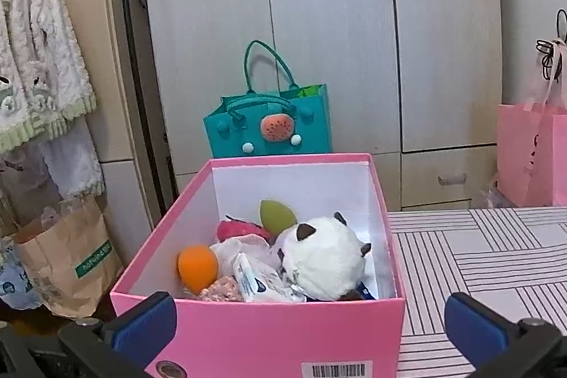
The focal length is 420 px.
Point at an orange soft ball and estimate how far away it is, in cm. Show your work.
Location: (198, 266)
Opposite edges: (183, 250), (210, 285)
Size in the image = √((210 − 183)² + (285 − 250)²) = 44 px
Real size ≈ 4.4 cm
Distance = focal length × real size ÷ size in the image = 420 × 4.4 ÷ 44 = 42.0 cm
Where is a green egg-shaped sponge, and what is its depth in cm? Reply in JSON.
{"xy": [277, 213], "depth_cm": 52.2}
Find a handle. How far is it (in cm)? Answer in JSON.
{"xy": [247, 68], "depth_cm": 114.8}
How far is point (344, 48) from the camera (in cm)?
114.2
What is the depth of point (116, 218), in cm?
144.6
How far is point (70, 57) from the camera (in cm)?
107.1
